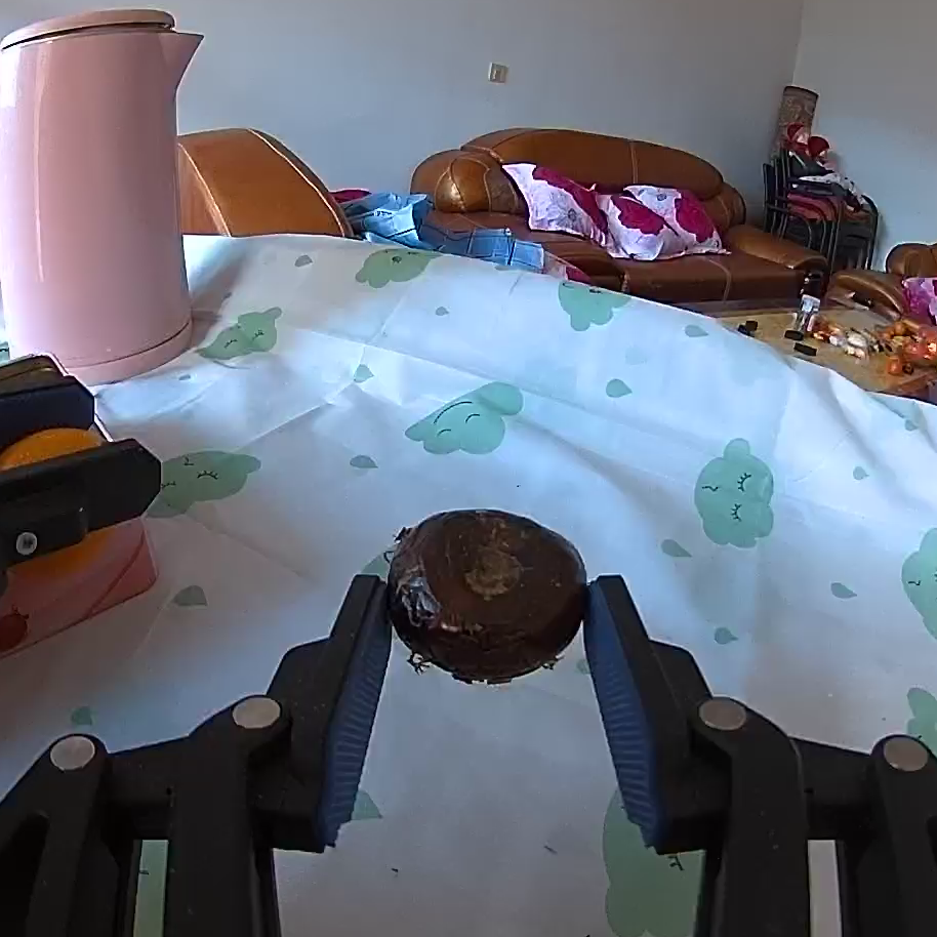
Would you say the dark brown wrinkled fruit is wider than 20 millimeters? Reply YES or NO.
YES
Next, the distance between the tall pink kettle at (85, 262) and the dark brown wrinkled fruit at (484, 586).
around 333 millimeters
